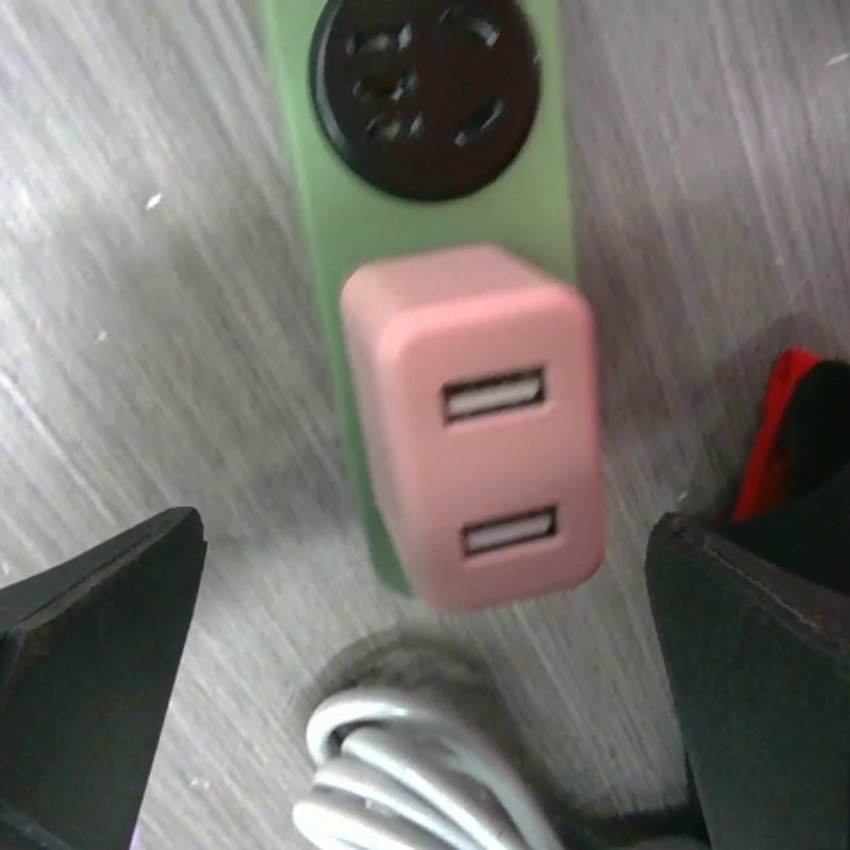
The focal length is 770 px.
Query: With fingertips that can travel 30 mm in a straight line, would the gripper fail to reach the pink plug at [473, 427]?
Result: yes
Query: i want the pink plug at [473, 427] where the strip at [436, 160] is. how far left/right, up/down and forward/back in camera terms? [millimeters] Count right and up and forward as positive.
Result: [-4, +42, +35]
